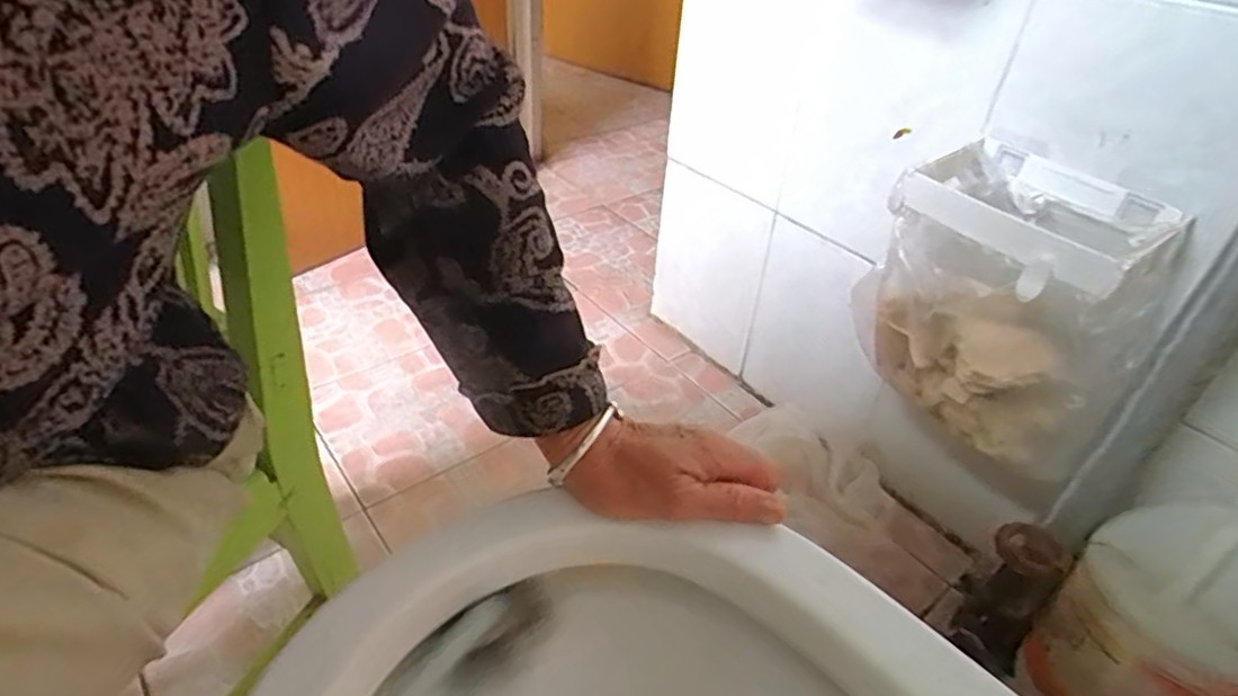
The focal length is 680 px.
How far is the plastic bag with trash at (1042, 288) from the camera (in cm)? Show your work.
Edge pixels: (1073, 169), (965, 446)
Actual size ~ 27.8 cm
Apparent size = sqrt((1073 - 965)**2 + (446 - 169)**2) = 297 px
Depth = focal length * actual size / apparent size = 680 * 27.8 / 297 = 63.6 cm
